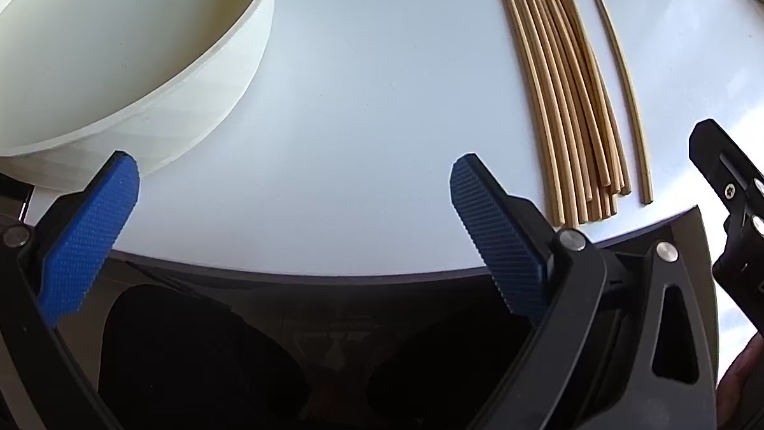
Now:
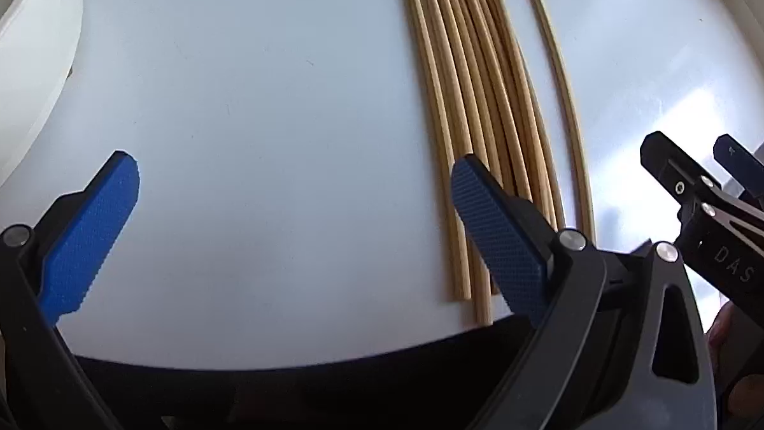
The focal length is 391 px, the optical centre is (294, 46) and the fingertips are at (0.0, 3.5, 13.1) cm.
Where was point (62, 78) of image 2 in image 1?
[249, 79]
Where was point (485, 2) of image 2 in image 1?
[567, 20]
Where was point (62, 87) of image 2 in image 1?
[247, 86]
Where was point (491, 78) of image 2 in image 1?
[576, 84]
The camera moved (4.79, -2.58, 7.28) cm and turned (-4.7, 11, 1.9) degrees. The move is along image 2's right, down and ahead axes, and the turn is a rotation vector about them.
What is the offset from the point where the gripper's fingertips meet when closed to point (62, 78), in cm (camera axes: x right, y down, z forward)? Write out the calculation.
In image 1: (249, 79)
Lens distortion: too large to triangulate
Depth by eye ≈ 17.1 cm
Right of the camera ≈ -11.7 cm
Down from the camera ≈ 1.6 cm
Offset = (right, down, depth) - fingertips = (-11.7, 1.6, 17.1) - (0.0, 3.5, 13.1) = (-11.7, -1.9, 4.0) cm
Is that point where the fingertips would close? no
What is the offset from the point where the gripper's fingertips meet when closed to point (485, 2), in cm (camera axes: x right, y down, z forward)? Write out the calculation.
In image 1: (567, 20)
Lens distortion: too large to triangulate
Depth by eye ≈ 25.3 cm
Right of the camera ≈ 13.6 cm
Down from the camera ≈ -3.1 cm
Offset = (right, down, depth) - fingertips = (13.6, -3.1, 25.3) - (0.0, 3.5, 13.1) = (13.6, -6.6, 12.2) cm
Is that point where the fingertips would close? no
